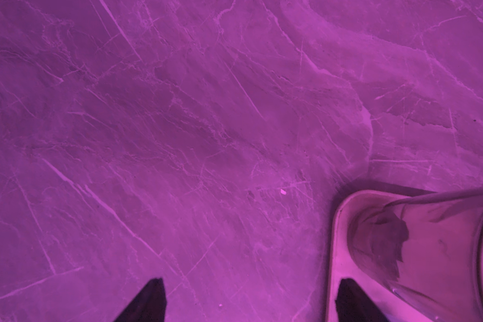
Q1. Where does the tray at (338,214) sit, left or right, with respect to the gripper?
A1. Right, I think.

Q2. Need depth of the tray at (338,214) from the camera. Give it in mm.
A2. 249 mm, roughly.

